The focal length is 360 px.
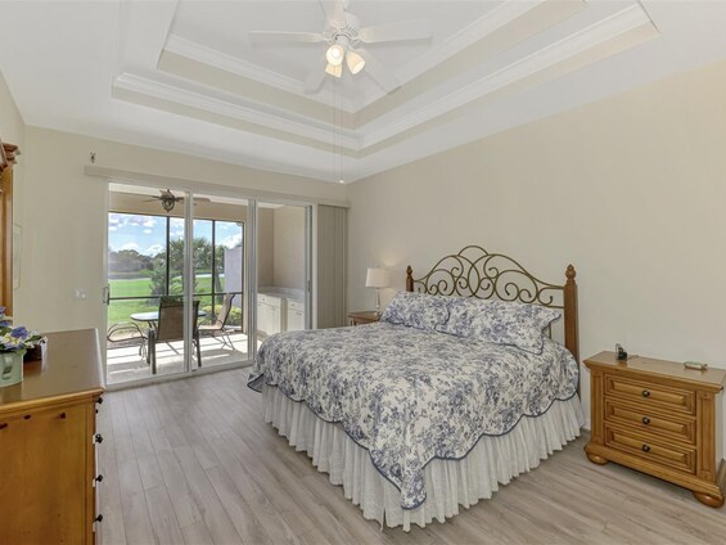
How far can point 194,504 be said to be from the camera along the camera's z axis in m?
2.04

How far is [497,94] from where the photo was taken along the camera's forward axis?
2911 mm

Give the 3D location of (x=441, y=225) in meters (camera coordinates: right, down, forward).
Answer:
(0.91, -0.54, 4.17)

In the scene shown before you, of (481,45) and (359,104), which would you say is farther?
(359,104)

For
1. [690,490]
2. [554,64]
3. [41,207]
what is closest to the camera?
[690,490]

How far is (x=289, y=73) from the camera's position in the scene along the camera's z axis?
328 centimetres

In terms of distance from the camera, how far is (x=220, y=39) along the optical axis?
277 centimetres

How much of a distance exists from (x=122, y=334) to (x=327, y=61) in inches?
144

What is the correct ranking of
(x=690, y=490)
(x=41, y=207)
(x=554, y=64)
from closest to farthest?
(x=690, y=490) → (x=554, y=64) → (x=41, y=207)

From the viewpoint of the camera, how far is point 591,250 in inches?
115

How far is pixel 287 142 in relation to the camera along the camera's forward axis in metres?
3.91

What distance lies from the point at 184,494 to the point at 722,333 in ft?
11.4

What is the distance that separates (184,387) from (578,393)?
152 inches

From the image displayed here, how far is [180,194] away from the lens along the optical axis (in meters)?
4.30

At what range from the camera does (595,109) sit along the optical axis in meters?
2.87

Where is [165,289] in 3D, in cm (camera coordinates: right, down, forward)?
(-231, 20, 423)

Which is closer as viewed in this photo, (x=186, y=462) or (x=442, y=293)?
(x=186, y=462)

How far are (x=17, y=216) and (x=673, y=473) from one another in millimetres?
5285

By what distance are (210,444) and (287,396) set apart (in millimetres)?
666

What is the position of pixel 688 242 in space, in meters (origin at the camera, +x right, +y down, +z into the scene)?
(2.21, -0.21, 2.43)

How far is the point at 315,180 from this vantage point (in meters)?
5.38

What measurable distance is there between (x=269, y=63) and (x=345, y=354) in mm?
2534
